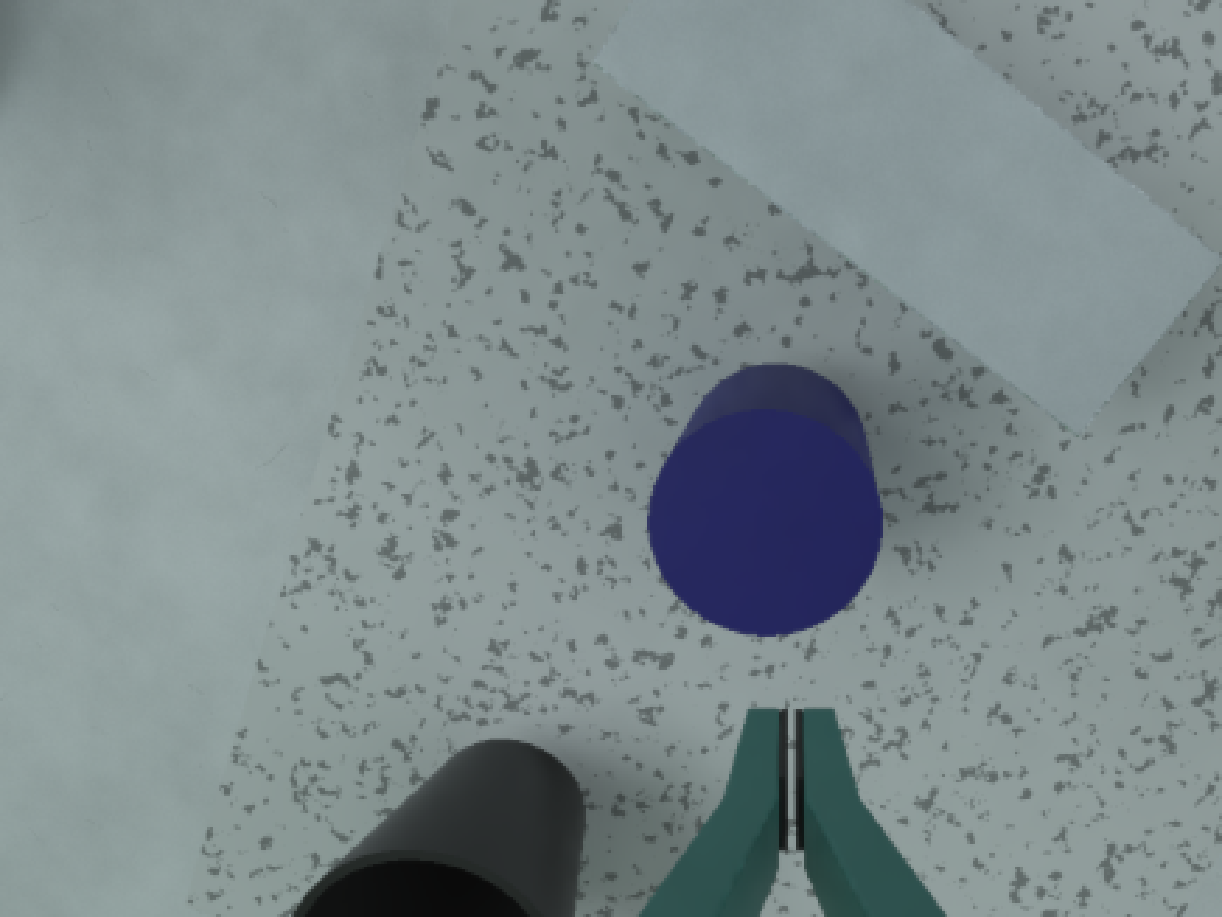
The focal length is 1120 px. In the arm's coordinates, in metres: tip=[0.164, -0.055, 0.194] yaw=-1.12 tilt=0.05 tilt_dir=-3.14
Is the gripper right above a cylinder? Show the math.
Cylinder: pixel (769, 503)
Going straight down, the gripper lands at: (800, 538)
Error right in the image ≈ -0.008 m
Error up in the image ≈ 0.008 m
Image right, in the arm's axes = (cos(yaw), sin(yaw)) = (cos(-1.12), sin(-1.12)) = (0.436, -0.900)
Image up, in the arm's axes = (-sin(yaw), cos(yaw)) = (0.900, 0.436)
Move = error right * image right + error up * image up = -0.008 * (0.436, -0.900) + 0.008 * (0.900, 0.436) = (0.004, 0.011) m
New position = tip + move = (0.164, -0.055) + (0.004, 0.011) = (0.168, -0.044) m
Length of the move = sqrt(0.004^2 + 0.011^2) = 0.012 m
Lined up (within 0.02 m)? 0.012 < 0.02, so yes
